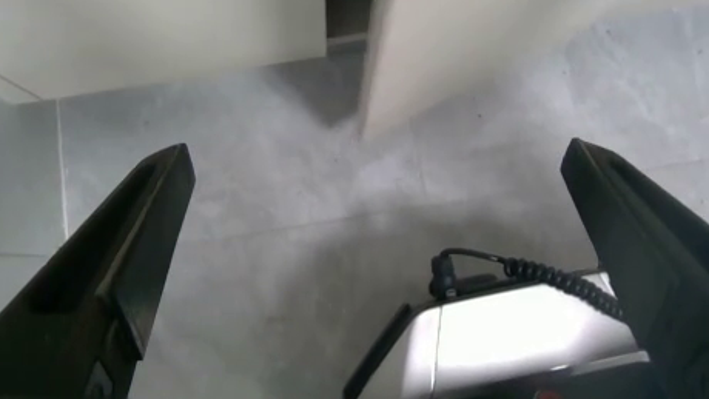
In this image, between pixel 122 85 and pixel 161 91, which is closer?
pixel 122 85

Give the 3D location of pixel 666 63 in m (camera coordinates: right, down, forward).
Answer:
(0.523, -0.228, 0.841)

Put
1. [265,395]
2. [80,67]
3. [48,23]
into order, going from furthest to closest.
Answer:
[265,395] → [80,67] → [48,23]

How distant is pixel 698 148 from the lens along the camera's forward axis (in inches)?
32.00

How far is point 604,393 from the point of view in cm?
52.4

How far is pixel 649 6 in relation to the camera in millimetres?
734

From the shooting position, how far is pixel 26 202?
25.73 inches

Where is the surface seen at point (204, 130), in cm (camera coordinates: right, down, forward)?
(-23.5, -10.8, 76.9)

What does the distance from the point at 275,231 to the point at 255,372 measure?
0.203 m

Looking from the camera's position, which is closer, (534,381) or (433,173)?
(534,381)

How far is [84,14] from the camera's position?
468mm

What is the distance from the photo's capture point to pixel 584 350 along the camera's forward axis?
1.741 feet

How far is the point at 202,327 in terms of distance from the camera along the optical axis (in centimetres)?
73.1

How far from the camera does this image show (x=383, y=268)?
29.81 inches

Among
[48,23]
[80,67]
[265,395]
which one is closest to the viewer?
[48,23]

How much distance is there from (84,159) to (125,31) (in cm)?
30.9

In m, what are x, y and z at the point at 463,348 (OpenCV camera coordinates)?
(0.110, 0.153, 0.525)

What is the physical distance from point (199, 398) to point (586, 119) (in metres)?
0.728

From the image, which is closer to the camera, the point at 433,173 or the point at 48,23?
the point at 48,23

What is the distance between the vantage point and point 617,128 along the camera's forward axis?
2.651 ft

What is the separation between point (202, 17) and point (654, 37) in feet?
2.455

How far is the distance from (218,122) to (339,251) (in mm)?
275

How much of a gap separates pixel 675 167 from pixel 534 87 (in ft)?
0.844
